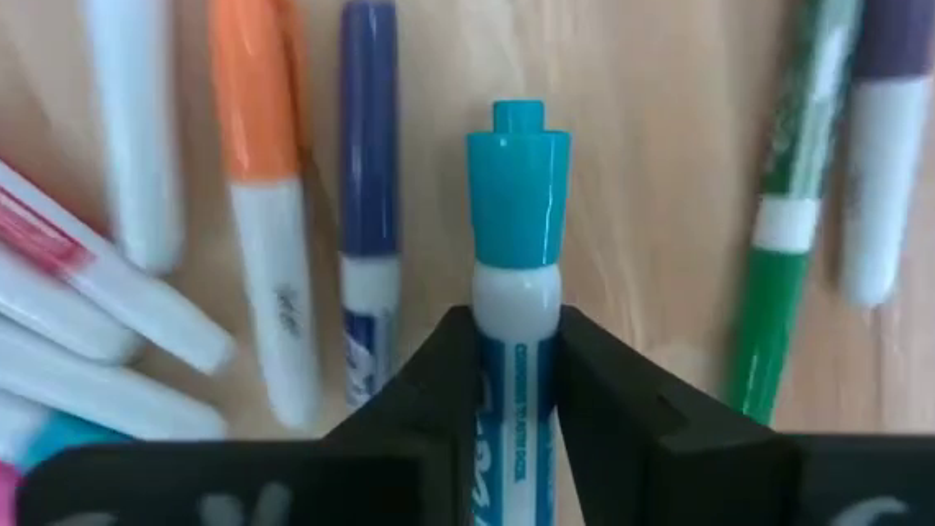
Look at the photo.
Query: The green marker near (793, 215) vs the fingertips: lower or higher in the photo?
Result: In the photo, the green marker near (793, 215) appears higher than the fingertips.
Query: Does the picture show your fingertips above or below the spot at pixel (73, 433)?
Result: The fingertips appear above the spot at pixel (73, 433) in the picture.
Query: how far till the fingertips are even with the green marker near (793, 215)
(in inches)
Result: Around 0.3 inches to go.
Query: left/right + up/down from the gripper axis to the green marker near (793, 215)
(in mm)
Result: It's 58 millimeters right and 21 millimeters up.
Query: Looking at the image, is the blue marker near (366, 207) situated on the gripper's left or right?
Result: Left!
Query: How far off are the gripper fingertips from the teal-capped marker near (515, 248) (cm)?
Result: Roughly 2.6 centimeters.
